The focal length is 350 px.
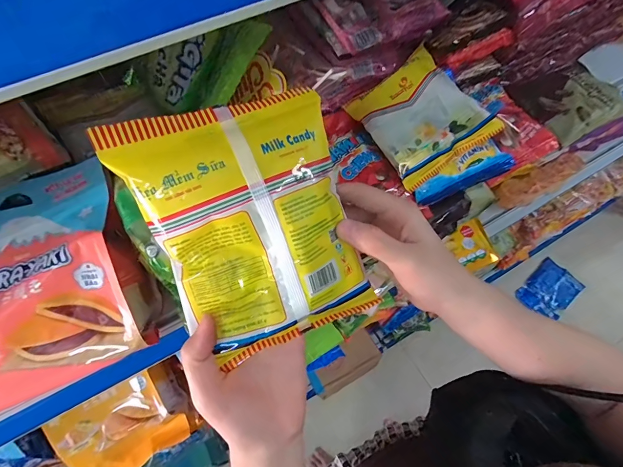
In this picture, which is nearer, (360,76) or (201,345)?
(201,345)

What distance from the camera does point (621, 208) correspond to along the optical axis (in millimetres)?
1559

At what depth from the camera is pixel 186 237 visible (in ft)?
0.675

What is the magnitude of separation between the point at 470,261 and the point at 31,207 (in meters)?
0.786

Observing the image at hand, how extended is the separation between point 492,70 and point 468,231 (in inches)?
14.62

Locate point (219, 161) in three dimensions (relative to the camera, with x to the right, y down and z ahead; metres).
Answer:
(-0.053, -0.041, 0.200)

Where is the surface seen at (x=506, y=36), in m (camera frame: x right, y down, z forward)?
(0.280, -0.283, 0.503)

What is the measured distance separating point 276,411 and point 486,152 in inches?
14.88

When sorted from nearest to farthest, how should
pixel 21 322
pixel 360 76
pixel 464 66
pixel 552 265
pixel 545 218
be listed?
pixel 21 322, pixel 360 76, pixel 464 66, pixel 545 218, pixel 552 265

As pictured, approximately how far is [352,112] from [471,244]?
48.7cm

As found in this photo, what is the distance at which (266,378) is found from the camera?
0.243 m

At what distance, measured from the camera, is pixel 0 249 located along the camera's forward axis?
345mm

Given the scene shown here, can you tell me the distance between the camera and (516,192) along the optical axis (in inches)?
33.85

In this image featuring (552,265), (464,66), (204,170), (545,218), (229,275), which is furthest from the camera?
(552,265)

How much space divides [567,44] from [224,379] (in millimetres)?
741

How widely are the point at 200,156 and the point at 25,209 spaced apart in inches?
10.93

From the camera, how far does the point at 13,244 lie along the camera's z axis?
13.65 inches

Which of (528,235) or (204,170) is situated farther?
(528,235)

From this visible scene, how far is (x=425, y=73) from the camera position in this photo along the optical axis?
0.433 m

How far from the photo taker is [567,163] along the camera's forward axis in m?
0.906

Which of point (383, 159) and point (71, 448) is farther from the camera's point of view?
point (71, 448)

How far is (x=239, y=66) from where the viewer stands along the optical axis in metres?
0.377

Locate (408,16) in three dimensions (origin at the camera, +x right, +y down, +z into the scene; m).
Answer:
(0.113, -0.253, 0.409)
